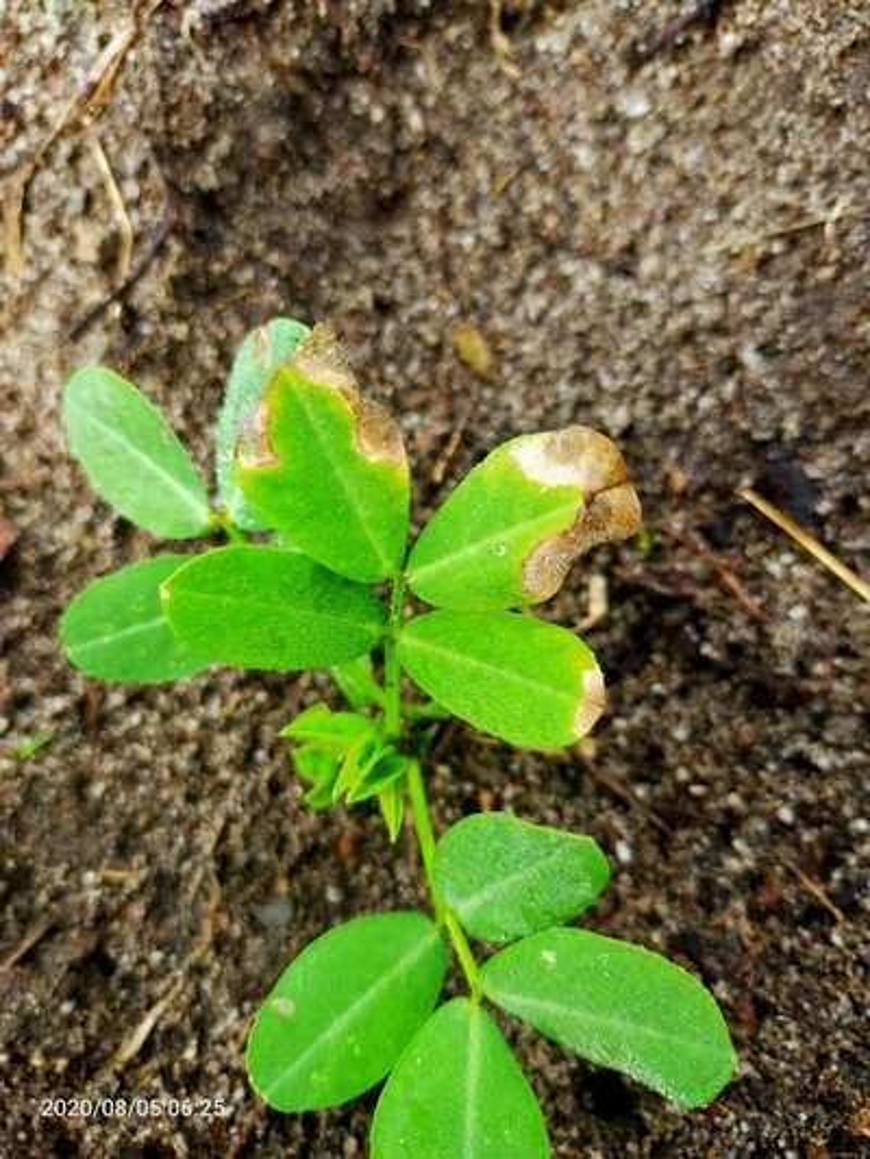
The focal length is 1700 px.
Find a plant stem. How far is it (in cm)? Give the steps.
Pixel: (418, 786)
Opposite edges: (396, 577), (475, 999)
Size in the image = √((475 - 396)² + (999 - 577)²) = 429 px
Physical size ≈ 5.1 cm
Depth = focal length × physical size / size in the image = 1700 × 5.1 / 429 = 20.2 cm
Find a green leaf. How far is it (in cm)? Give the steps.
Pixel: (329, 466)
Opposite edges: (294, 355), (368, 581)
Size in the image = √((368 - 294)² + (581 - 355)²) = 238 px
Physical size ≈ 2.5 cm
Depth = focal length × physical size / size in the image = 1700 × 2.5 / 238 = 17.9 cm
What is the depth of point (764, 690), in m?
0.217
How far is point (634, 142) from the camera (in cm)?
22.7
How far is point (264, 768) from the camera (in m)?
0.226
